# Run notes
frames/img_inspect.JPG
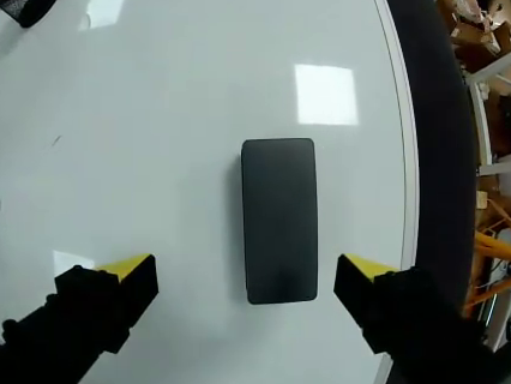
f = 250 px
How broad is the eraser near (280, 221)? ~46 mm
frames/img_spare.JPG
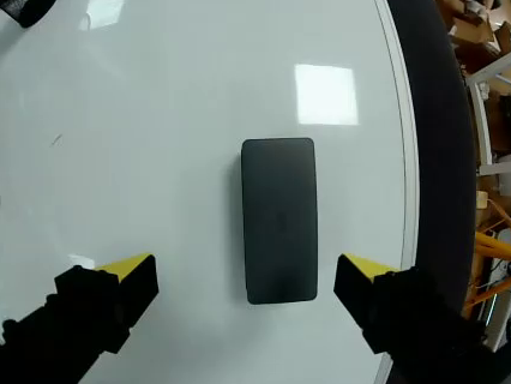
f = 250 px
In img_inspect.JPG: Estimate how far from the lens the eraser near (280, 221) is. ~153 mm
